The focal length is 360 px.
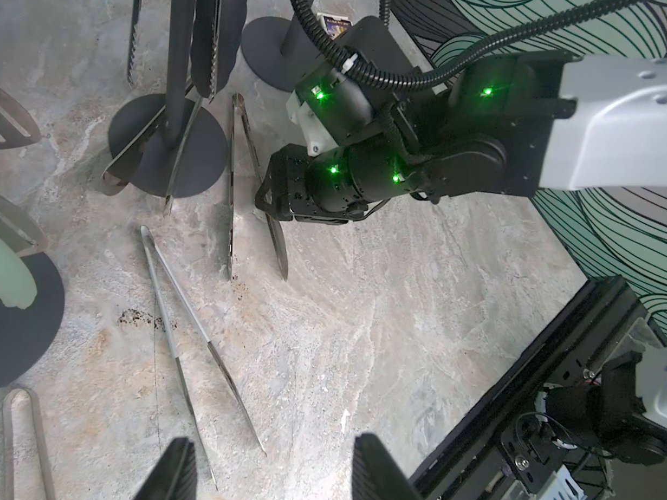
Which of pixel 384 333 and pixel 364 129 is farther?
pixel 384 333

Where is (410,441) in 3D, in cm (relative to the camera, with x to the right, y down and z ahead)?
(8.2, 20.3, 44.0)

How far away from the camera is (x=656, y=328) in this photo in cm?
72.0

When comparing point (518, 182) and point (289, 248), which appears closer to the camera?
point (518, 182)

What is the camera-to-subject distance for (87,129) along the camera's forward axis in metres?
0.384

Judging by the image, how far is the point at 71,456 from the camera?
285 mm

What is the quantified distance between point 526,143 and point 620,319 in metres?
0.589

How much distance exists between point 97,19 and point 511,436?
28.76 inches

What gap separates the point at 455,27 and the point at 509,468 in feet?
2.276

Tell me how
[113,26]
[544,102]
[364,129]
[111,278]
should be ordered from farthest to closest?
[113,26], [111,278], [364,129], [544,102]

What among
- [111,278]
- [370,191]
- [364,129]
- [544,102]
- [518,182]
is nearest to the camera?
[544,102]

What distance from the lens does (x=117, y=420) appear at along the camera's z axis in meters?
0.310

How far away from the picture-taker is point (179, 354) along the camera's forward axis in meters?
0.354

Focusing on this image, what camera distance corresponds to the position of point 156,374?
33.7 cm

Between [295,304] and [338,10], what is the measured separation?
0.526 meters

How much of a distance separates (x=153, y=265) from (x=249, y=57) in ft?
1.115

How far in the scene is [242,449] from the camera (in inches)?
13.89

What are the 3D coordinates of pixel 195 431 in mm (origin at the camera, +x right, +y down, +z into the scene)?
(-134, 164, 338)

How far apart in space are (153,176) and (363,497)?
406 mm

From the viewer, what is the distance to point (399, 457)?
426 millimetres

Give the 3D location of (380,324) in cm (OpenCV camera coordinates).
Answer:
(5.3, 8.7, 47.4)

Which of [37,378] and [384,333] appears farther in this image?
[384,333]

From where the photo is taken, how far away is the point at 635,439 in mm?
413
